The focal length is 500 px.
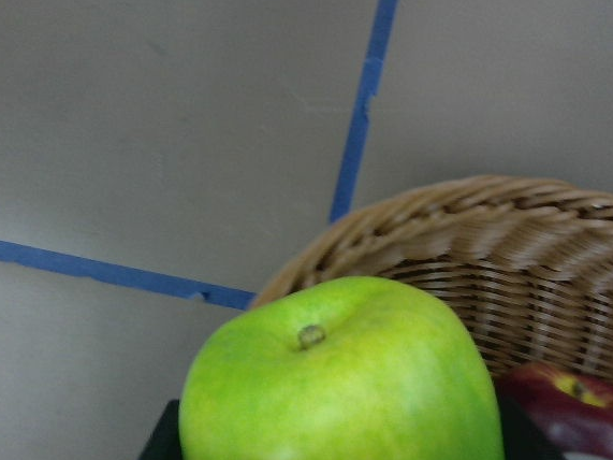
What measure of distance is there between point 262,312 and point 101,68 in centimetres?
16.5

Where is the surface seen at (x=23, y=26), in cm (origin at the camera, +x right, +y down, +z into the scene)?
(-13.6, -9.7, 23.6)

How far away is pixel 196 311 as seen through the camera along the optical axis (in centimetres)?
25.3

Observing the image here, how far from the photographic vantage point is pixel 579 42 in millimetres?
270

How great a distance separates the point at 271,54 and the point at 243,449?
7.73 inches

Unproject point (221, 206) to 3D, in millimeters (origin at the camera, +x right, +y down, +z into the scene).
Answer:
(-43, -12, 252)

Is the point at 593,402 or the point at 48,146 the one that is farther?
the point at 48,146

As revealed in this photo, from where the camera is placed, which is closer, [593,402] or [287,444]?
[287,444]

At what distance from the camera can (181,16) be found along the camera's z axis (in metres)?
0.245

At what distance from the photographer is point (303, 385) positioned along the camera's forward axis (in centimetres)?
11.3

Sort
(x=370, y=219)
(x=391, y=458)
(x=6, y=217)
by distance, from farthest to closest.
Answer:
(x=6, y=217) → (x=370, y=219) → (x=391, y=458)

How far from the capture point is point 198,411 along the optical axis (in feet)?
0.396

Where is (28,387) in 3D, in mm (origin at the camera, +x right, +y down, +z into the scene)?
(-138, 78, 245)

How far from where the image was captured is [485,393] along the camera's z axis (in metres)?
0.122

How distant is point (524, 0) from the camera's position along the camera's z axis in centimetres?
26.6

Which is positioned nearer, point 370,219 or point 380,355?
point 380,355

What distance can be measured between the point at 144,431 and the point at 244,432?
16.8 centimetres

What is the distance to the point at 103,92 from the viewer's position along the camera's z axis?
9.54 inches

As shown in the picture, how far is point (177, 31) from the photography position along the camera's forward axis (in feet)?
0.804

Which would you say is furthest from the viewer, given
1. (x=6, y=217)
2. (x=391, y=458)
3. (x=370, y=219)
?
(x=6, y=217)

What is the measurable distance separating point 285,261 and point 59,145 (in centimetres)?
12.4

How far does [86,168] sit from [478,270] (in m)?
0.199

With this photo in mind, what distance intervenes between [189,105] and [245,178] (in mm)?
45
